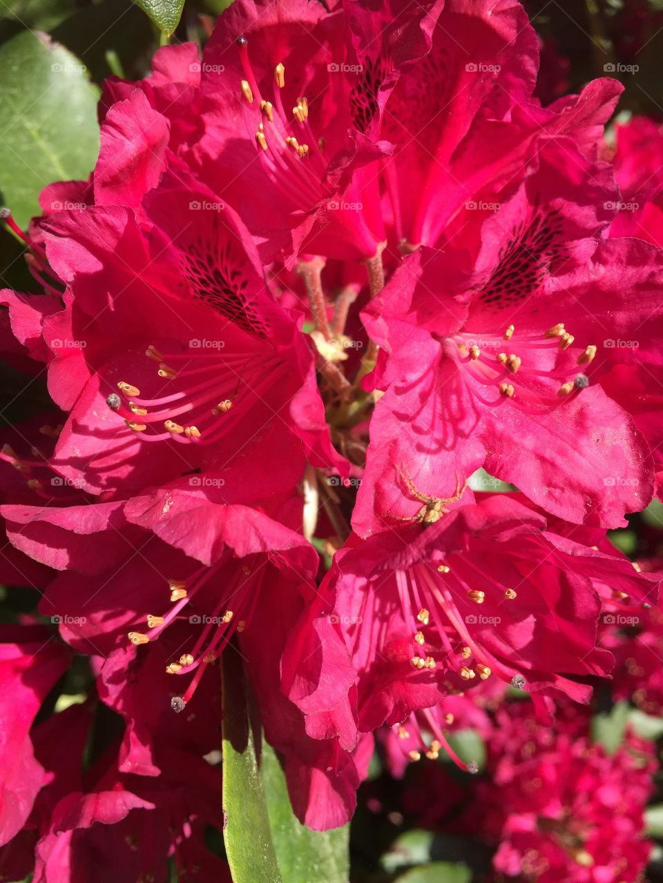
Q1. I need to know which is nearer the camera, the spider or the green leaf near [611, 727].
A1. the spider

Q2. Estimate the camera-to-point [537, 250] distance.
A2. ~0.277 m

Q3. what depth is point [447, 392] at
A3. ~0.277 m

